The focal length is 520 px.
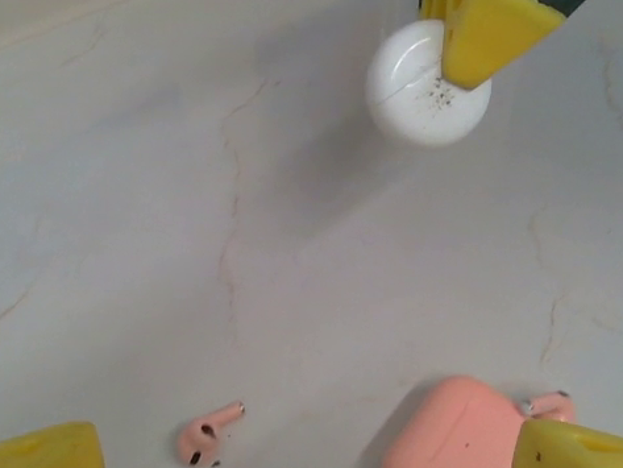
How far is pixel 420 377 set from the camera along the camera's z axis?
225mm

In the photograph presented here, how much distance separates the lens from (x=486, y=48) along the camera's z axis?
18.7cm

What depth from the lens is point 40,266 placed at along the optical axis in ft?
0.906

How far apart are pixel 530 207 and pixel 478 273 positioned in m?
0.060

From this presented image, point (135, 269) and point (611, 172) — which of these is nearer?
point (135, 269)

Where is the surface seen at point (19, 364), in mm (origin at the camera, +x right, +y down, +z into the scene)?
(-137, 61, 235)

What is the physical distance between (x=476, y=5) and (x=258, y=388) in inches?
6.71

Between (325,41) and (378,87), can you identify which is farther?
(325,41)

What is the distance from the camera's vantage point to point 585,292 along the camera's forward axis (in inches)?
9.98

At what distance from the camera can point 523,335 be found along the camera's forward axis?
0.779 feet

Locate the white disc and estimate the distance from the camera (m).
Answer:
(424, 86), 0.197 m

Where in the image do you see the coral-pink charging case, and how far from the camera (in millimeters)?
[451,460], 179 millimeters

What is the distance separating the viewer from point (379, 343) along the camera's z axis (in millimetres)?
237

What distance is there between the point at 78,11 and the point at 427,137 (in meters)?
0.456

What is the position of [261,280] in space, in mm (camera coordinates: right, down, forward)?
(-26, 24, 265)

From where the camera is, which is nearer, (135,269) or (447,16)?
(447,16)

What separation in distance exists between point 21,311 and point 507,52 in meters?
0.250

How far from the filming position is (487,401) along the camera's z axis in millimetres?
195

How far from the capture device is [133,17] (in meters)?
0.483
